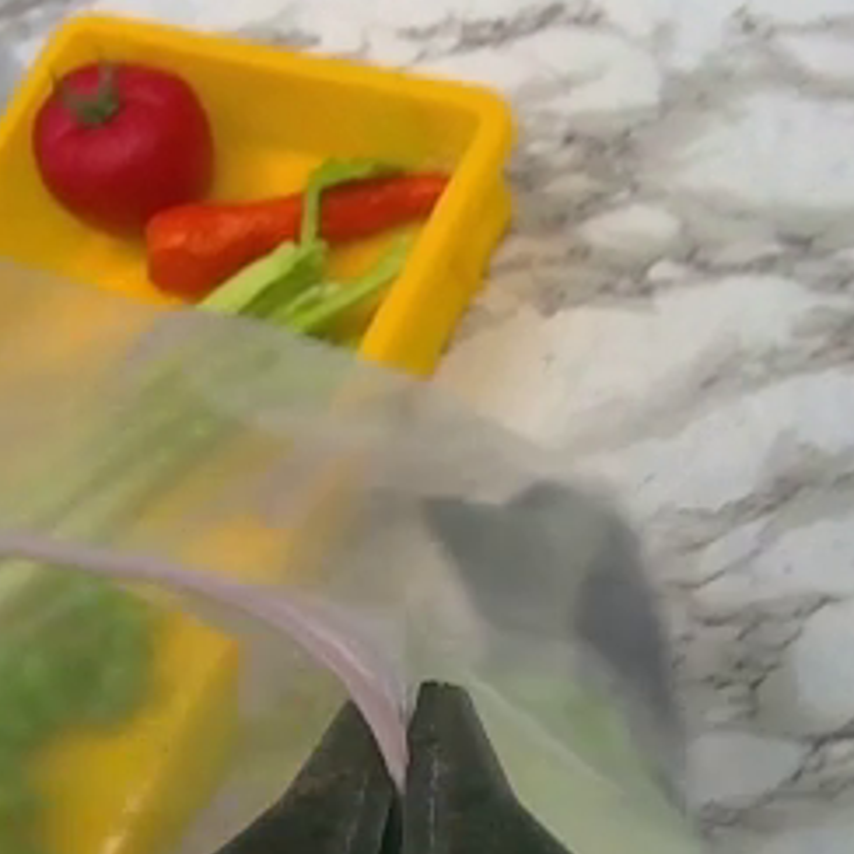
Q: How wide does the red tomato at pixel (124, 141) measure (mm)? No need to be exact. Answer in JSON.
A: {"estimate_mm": 76}
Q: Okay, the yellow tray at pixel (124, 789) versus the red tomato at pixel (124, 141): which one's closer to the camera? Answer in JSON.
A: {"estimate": "yellow tray"}
